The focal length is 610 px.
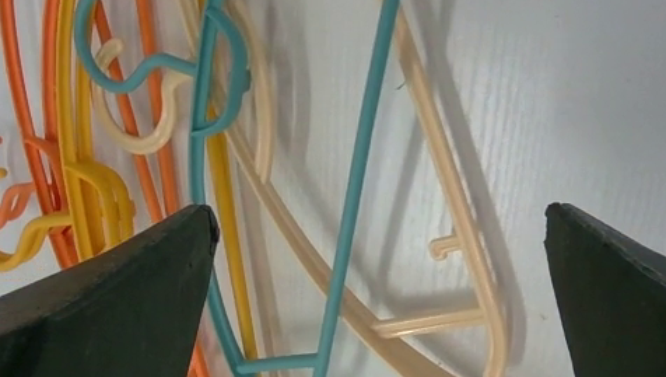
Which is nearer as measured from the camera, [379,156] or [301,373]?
[379,156]

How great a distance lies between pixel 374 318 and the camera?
308 millimetres

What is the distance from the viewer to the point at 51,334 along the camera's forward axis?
82 millimetres

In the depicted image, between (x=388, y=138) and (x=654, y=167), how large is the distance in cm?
11.7

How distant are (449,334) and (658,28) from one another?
0.166 meters

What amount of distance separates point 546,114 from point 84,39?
0.248 m

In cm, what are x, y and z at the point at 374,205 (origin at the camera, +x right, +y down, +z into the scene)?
(2.1, 0.8, 30.0)

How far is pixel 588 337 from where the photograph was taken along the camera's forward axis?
11.8 cm

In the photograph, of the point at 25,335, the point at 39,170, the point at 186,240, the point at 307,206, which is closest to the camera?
the point at 25,335

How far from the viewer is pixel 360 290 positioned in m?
0.317

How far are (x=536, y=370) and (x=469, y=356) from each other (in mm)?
32

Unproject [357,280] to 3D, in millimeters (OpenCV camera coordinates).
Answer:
(13, 47, 316)

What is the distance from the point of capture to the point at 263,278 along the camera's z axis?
35.0 cm

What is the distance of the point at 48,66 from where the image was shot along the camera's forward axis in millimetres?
390

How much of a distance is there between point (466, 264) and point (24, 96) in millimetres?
297

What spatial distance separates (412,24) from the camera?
26.8 centimetres

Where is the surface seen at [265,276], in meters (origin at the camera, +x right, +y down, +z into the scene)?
(-0.037, 0.049, 0.350)

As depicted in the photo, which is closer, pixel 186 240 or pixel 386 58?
pixel 186 240

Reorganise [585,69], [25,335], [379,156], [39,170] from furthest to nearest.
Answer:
[39,170], [379,156], [585,69], [25,335]

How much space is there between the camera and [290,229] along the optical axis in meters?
0.308

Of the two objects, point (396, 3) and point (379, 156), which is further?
point (379, 156)

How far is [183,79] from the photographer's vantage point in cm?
32.4

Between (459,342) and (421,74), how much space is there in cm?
12.9
